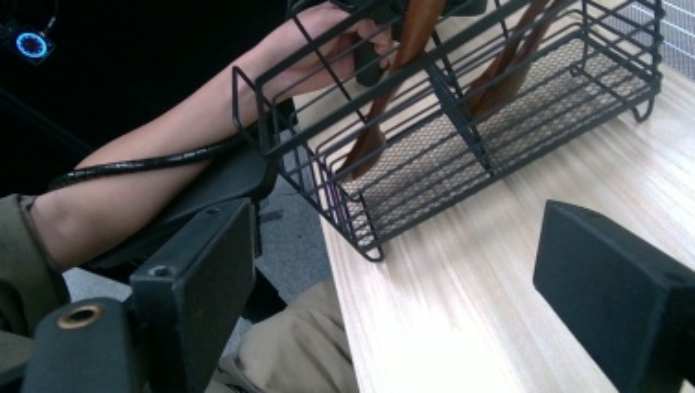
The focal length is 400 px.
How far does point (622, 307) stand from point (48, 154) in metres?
1.219

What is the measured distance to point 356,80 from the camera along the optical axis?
0.399m

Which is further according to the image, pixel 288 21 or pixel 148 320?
pixel 288 21

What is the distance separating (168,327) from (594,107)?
0.950 ft

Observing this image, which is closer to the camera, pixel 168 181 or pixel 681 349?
pixel 681 349

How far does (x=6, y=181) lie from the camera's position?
954 millimetres

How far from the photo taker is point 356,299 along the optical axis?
10.96 inches

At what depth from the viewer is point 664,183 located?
21.7cm

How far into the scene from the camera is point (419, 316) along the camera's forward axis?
249 mm

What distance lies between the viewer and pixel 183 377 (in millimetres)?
68

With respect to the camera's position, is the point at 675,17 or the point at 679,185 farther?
the point at 675,17

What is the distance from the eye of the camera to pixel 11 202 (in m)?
0.359

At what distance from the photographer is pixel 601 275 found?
7.6cm

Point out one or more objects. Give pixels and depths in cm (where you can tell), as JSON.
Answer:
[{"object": "wooden utensils", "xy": [408, 54], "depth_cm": 17.2}, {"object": "basket", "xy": [507, 126]}]

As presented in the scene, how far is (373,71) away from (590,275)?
1.077ft

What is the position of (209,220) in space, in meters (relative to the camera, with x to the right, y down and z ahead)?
(-0.029, 0.005, 0.086)

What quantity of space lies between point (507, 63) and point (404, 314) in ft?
0.536

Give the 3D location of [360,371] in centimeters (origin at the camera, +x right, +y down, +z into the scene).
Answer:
(0.8, 10.9, 24.9)
